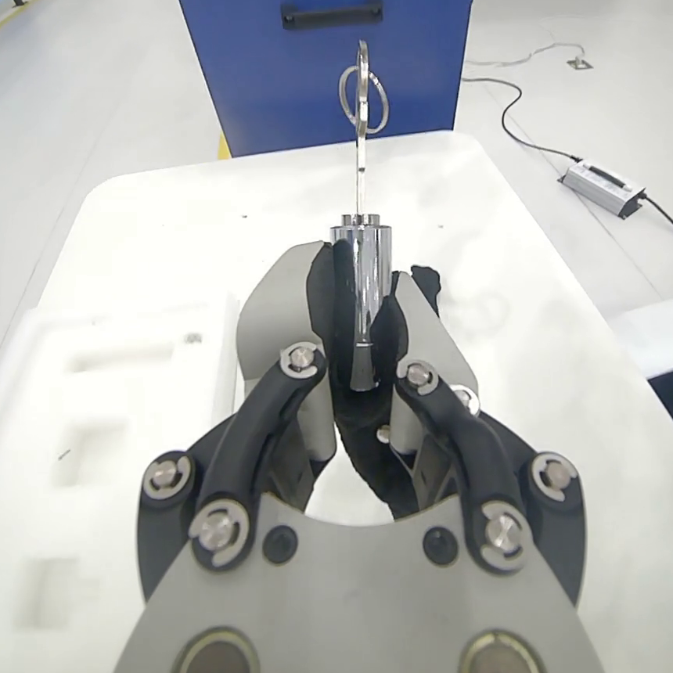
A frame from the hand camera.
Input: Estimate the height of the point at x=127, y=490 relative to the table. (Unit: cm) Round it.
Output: 3cm.
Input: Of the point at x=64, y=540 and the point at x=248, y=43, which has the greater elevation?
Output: The point at x=248, y=43.
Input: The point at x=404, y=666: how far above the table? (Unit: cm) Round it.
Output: 25cm.
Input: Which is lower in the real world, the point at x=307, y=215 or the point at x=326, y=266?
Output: The point at x=307, y=215.
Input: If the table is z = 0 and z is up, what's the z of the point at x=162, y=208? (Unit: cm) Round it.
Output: 0cm.
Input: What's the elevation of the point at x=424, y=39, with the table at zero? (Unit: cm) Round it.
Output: 12cm.
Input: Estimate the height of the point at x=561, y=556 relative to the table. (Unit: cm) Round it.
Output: 25cm.
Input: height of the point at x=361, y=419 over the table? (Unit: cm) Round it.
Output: 21cm.
